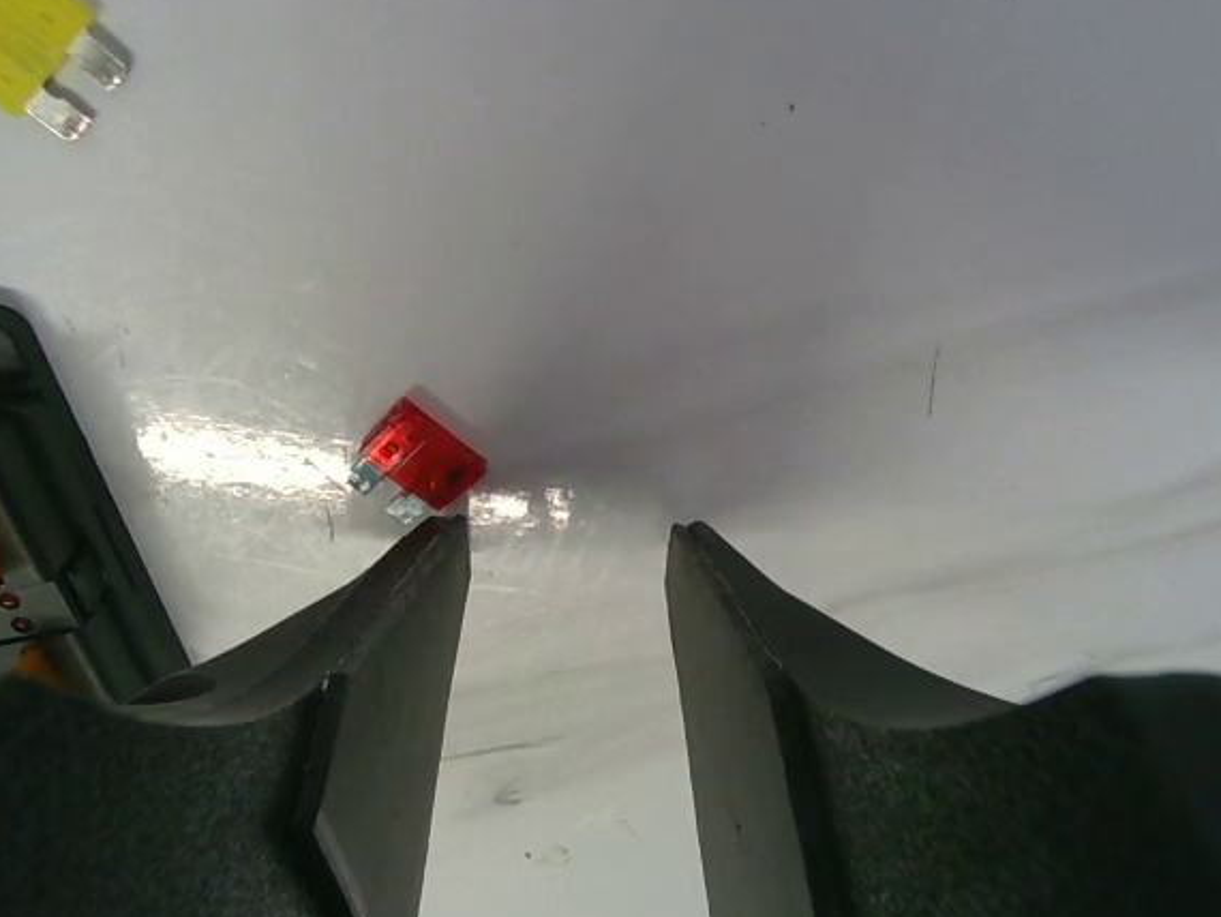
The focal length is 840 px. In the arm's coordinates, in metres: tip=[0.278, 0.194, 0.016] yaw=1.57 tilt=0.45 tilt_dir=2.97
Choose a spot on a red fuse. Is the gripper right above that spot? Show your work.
Red fuse: at (412, 453)
Going straight down, the gripper lands at: (549, 525)
Offset right in the image: about -0.023 m
Offset up in the image: about 0.017 m
Image right, in the arm's axes = (cos(yaw), sin(yaw)) = (cos(1.57), sin(1.57)) = (0.001, 1.000)
Image up, in the arm's axes = (-sin(yaw), cos(yaw)) = (-1.000, 0.001)
Move = offset right * image right + offset up * image up = -0.023 * (0.001, 1.000) + 0.017 * (-1.000, 0.001) = (-0.017, -0.023) m
Target = tip + move = (0.278, 0.194) + (-0.017, -0.023) = (0.261, 0.171) m
Distance to move = sqrt((-0.017)^2 + (-0.023)^2) = 0.029 m
Lined up (within 0.02 m)? 0.029 >= 0.02, so no
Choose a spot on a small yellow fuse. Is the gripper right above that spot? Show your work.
Small yellow fuse: at (16, 22)
Going straight down, the gripper lands at: (549, 525)
Offset right in the image: about -0.068 m
Offset up in the image: about 0.083 m
Image right, in the arm's axes = (cos(yaw), sin(yaw)) = (cos(1.57), sin(1.57)) = (0.001, 1.000)
Image up, in the arm's axes = (-sin(yaw), cos(yaw)) = (-1.000, 0.001)
Move = offset right * image right + offset up * image up = -0.068 * (0.001, 1.000) + 0.083 * (-1.000, 0.001) = (-0.083, -0.068) m
Target = tip + move = (0.278, 0.194) + (-0.083, -0.068) = (0.195, 0.126) m
Distance to move = sqrt((-0.083)^2 + (-0.068)^2) = 0.107 m
Lined up (within 0.02 m)? 0.107 >= 0.02, so no
